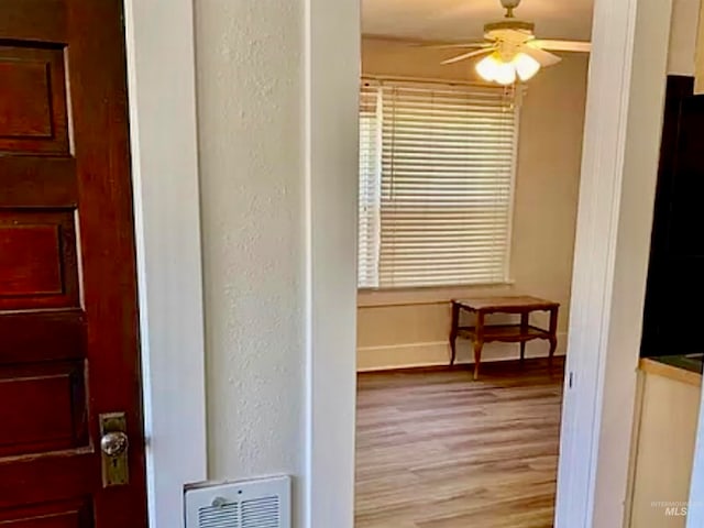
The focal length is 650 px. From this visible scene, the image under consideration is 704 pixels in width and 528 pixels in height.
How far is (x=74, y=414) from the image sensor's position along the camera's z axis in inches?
50.4

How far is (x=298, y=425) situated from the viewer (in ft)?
4.65

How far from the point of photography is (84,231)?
1.22 metres

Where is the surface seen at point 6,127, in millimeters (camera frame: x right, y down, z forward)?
(-617, -244, 1159)

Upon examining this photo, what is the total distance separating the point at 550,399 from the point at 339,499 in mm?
3180

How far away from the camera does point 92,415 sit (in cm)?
129

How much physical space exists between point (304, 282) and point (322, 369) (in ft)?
0.63

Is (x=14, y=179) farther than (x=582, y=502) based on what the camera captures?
No

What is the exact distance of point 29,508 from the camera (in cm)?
127

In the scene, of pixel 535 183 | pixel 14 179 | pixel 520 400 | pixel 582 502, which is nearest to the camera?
pixel 14 179

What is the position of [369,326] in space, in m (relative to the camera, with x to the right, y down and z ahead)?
(0.13, 0.46, 4.84)

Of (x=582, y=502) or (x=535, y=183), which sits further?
(x=535, y=183)

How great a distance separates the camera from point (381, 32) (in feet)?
14.3

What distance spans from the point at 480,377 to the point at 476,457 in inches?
54.2

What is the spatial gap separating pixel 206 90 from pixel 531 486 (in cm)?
259

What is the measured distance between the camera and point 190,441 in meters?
1.32

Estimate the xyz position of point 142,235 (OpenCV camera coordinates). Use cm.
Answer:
(-40, -5, 123)

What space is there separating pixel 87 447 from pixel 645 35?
1.71m

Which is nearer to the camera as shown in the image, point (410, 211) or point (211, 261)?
point (211, 261)

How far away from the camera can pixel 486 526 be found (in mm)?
2754

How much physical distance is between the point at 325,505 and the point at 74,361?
2.04 feet

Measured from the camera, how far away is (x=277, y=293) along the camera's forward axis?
1358 mm

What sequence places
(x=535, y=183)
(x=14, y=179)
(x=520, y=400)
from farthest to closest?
1. (x=535, y=183)
2. (x=520, y=400)
3. (x=14, y=179)
